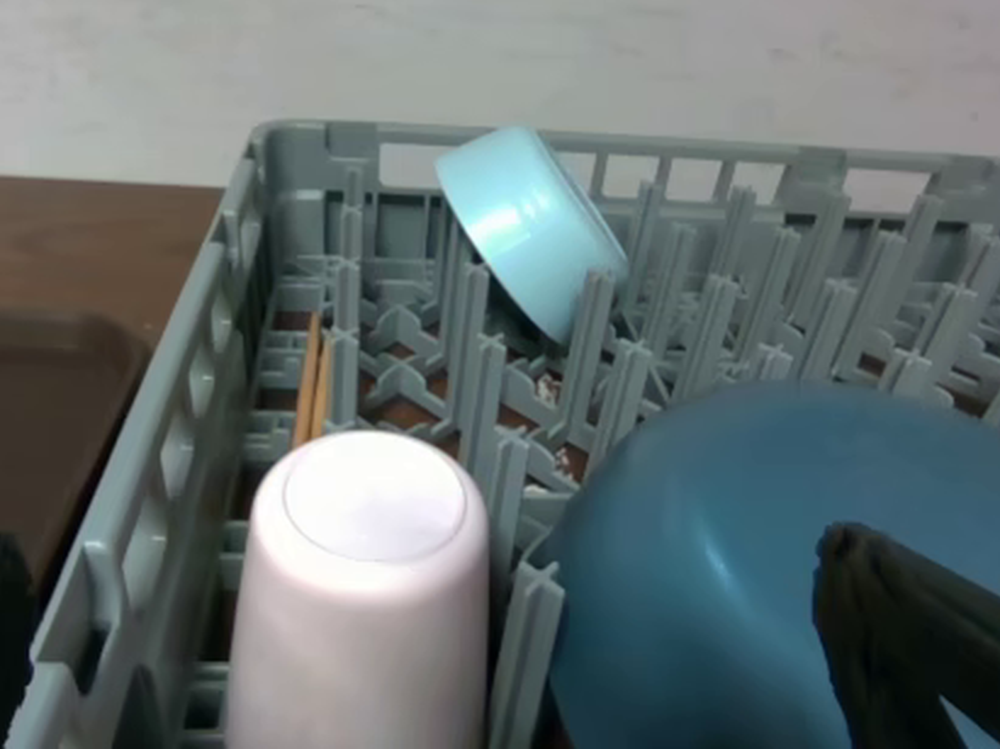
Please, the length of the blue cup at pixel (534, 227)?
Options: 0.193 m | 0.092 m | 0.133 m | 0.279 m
0.092 m
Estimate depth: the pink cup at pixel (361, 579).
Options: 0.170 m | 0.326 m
0.170 m
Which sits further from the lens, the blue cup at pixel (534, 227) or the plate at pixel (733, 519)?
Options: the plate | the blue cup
the blue cup
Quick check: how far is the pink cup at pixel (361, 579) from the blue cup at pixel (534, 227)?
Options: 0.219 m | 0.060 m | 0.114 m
0.219 m
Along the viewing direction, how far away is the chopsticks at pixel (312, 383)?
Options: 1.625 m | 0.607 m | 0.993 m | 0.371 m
0.371 m
